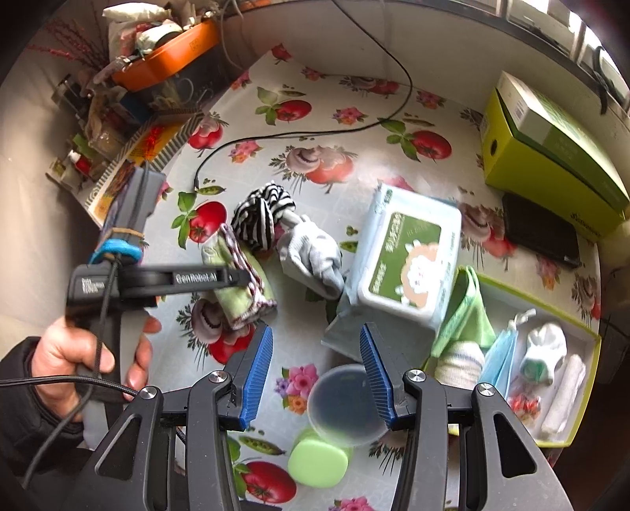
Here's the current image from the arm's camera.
What is the Euclidean distance between the green block @ (319, 464) and the towel @ (254, 303)? Round it. Tell me briefly.
Answer:
0.16 m
Give me the range from the camera to the point at (435, 210). Round it. Tell me briefly.
Answer:
Maybe 0.20 m.
Give me the depth of the round lid @ (343, 405). Round it. Answer in a sentence.
Answer:
That's 0.17 m.
I want to know how far the towel @ (254, 303) is from the camera. Round it. Tell me briefly.
Answer:
Roughly 0.23 m from the viewpoint.
What's the spatial distance between the point at (496, 250) and the round lid @ (343, 405)? Round it. Tell me briefly.
Answer:
Straight line: 0.25 m.
Compared with the green block @ (319, 464), is the green tray @ (512, 299) closer to the camera? (yes/no)
Answer:
No.
From where this photo was taken, how far away is the wipes pack @ (406, 260)? Round it. Answer in a sentence.
Answer:
It's about 0.19 m away.
